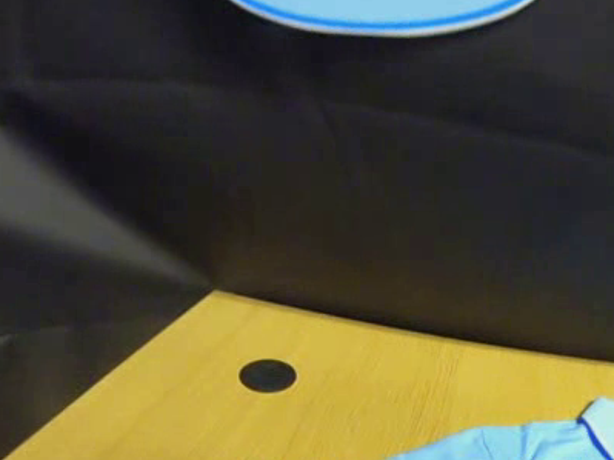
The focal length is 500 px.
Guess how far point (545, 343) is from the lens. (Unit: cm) 44.7
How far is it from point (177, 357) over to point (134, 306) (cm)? 13.9
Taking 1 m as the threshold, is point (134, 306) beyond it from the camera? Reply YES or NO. NO
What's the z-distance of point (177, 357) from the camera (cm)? 44.8
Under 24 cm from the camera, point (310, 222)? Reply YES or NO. NO
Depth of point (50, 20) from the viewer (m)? 0.407
